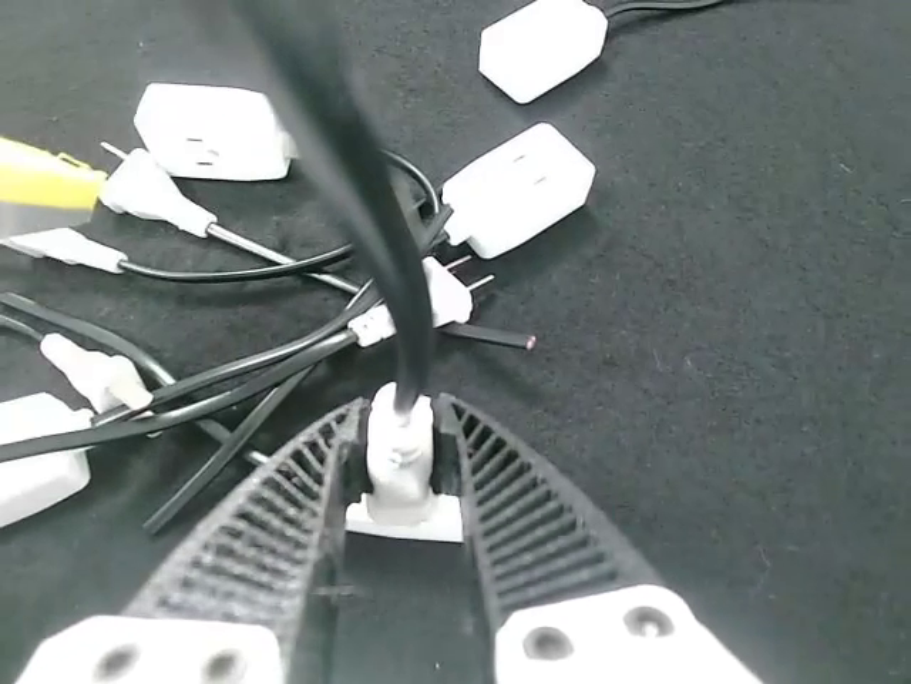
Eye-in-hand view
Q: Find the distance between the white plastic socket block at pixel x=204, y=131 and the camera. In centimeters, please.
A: 22.6 centimeters
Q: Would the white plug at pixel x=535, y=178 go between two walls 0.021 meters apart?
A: no
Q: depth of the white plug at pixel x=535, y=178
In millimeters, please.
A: 222 millimeters
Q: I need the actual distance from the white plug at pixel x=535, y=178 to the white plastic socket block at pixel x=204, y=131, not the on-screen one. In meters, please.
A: 0.116 meters
